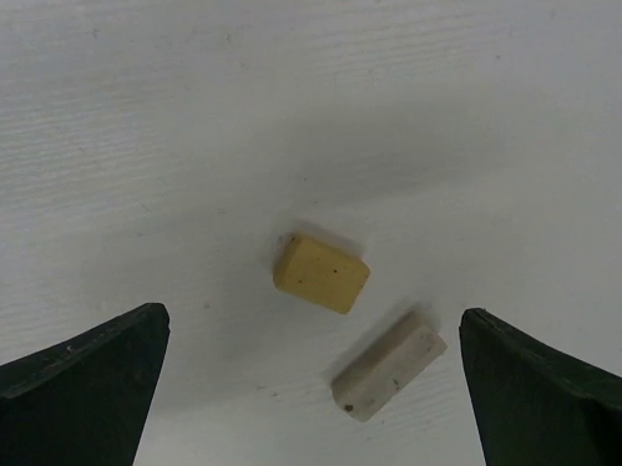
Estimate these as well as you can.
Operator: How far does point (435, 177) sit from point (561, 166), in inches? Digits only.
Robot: 2.4
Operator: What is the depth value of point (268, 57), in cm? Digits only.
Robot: 17.0
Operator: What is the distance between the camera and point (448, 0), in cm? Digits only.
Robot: 17.8
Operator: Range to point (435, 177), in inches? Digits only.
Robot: 7.8
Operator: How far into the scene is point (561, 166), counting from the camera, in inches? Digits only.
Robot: 8.3
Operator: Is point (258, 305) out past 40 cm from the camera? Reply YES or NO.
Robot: NO
